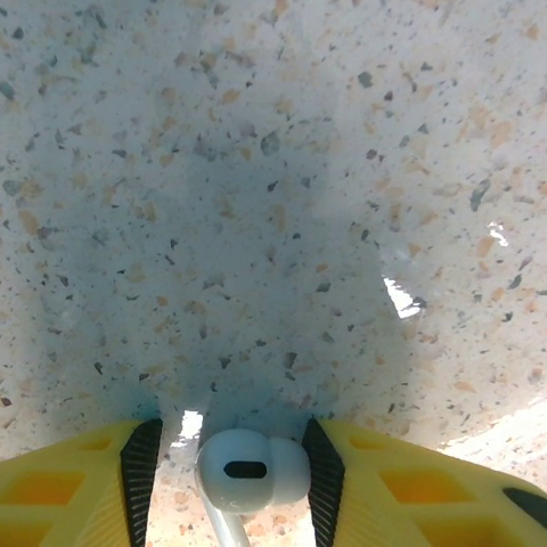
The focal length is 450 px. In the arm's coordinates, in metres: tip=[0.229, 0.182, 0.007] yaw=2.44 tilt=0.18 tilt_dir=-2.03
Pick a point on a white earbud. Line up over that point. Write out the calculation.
White earbud: at (246, 470)
Where the gripper would land: (229, 443)
Gap right in the image ≈ 0.004 m
Gap up in the image ≈ 0.003 m
Image right, in the arm's axes = (cos(yaw), sin(yaw)) = (cos(2.44), sin(2.44)) = (-0.764, 0.645)
Image up, in the arm's axes = (-sin(yaw), cos(yaw)) = (-0.645, -0.764)
Move = gap right × image right + gap up × image up = 0.004 × (-0.764, 0.645) + 0.003 × (-0.645, -0.764) = (-0.005, 0.000) m
Target = tip + move = (0.229, 0.182) + (-0.005, 0.000) = (0.224, 0.182) m
Length of the move = √((-0.005)² + 0.000²) = 0.005 m
Lined up already (within 0.02 m)? 0.005 < 0.02, so yes
